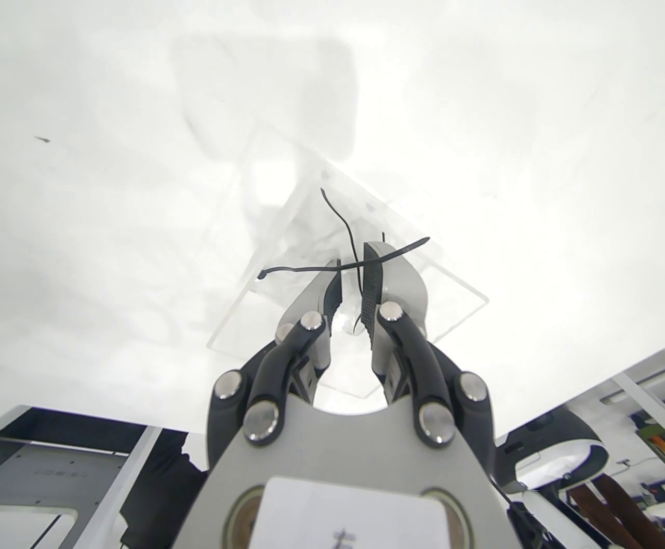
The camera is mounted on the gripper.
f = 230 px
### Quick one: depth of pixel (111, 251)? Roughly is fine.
around 0.12 m

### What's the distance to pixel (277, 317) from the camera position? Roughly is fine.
around 0.16 m

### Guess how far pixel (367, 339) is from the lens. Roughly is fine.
around 0.18 m

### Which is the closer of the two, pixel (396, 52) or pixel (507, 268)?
pixel (396, 52)

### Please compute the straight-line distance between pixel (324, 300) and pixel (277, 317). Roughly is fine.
around 0.07 m

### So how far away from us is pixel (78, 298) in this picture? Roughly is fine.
around 0.13 m

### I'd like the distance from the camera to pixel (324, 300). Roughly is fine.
around 0.10 m

